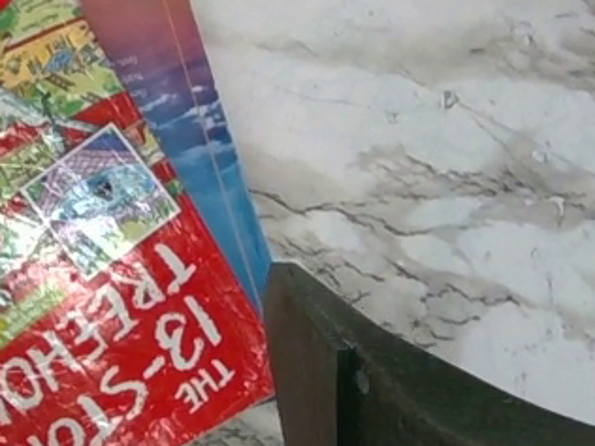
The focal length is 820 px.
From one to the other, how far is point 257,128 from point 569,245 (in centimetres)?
12.9

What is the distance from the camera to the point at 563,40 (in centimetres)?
36.1

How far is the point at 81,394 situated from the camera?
24.8 cm

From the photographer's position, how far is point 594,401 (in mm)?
331

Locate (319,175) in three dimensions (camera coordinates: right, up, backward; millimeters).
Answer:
(7, 19, -327)

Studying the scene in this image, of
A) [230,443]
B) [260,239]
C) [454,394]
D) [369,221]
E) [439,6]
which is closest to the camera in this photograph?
[454,394]

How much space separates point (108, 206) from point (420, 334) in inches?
5.16

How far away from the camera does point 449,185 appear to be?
1.106 feet

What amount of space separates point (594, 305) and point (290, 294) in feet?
0.781

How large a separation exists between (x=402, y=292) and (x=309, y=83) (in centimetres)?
8.9

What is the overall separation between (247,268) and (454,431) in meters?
0.201

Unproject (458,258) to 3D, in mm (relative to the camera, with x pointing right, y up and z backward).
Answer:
(59, -13, -332)

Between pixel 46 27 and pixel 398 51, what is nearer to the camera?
pixel 46 27

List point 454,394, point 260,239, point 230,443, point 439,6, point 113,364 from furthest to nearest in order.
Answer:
point 439,6, point 230,443, point 260,239, point 113,364, point 454,394

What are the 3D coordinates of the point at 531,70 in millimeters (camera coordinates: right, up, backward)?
(93, 63, -355)

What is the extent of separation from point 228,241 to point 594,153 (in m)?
0.162

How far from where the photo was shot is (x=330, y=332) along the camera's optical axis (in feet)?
0.362

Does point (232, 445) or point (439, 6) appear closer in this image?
point (232, 445)

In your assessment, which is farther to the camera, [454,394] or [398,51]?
[398,51]

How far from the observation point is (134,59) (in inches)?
11.30

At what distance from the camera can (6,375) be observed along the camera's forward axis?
244 millimetres

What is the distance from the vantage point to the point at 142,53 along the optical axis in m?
0.288

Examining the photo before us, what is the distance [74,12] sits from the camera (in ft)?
0.891
